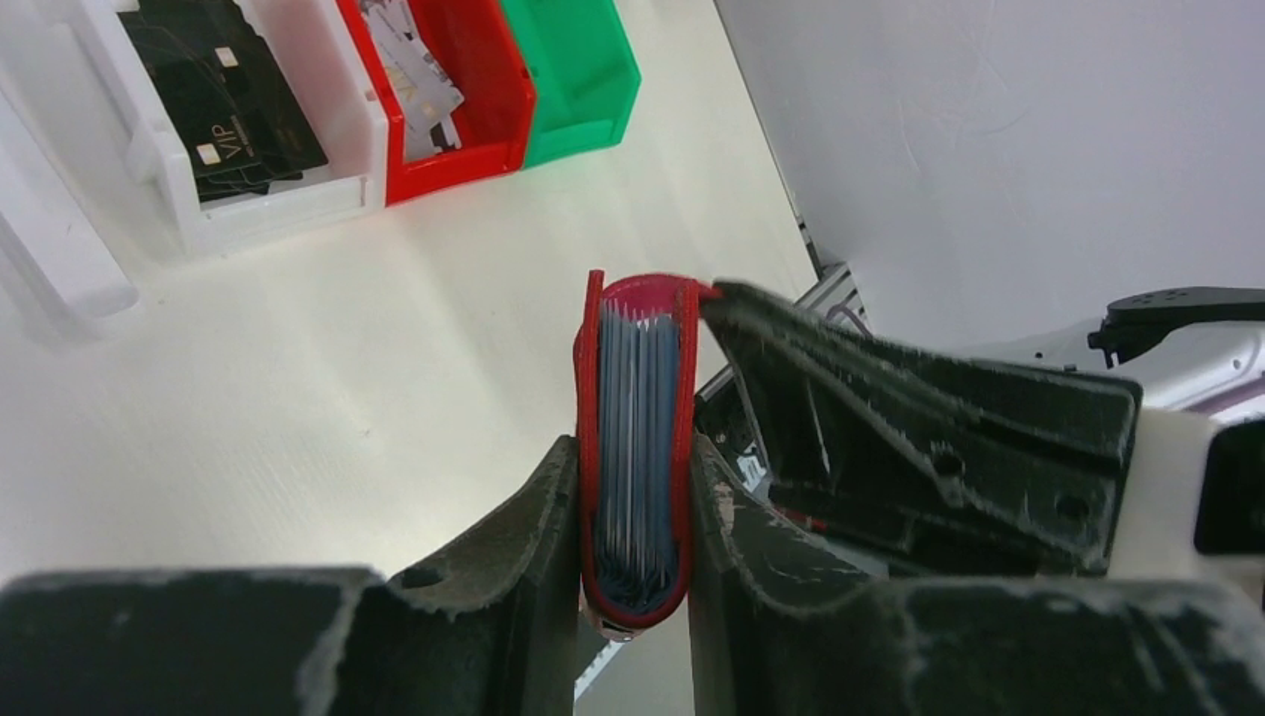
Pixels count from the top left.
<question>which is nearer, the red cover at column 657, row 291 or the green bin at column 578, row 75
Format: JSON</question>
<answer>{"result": "red cover"}</answer>
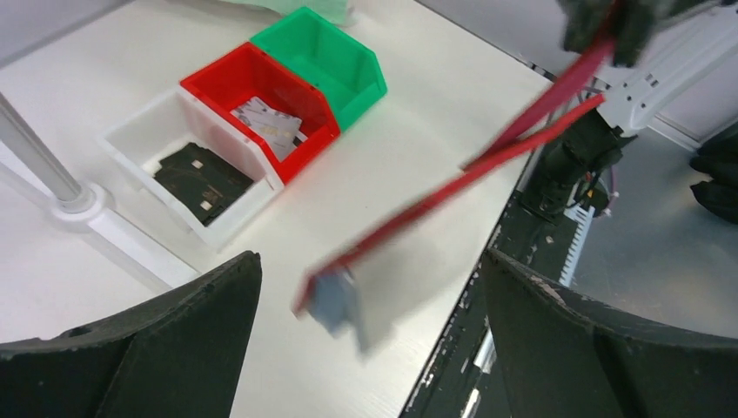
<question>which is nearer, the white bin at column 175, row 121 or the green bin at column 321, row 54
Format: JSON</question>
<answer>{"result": "white bin"}</answer>
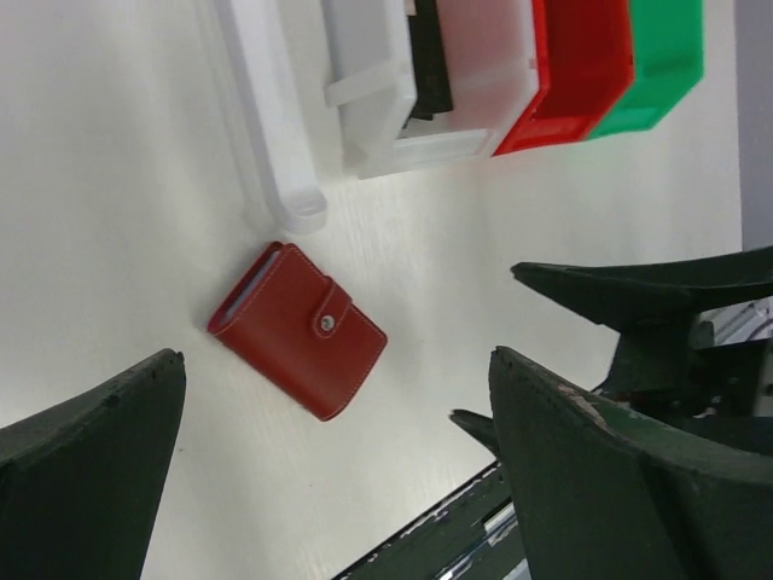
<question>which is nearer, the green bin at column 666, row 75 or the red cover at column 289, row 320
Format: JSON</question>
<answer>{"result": "red cover"}</answer>
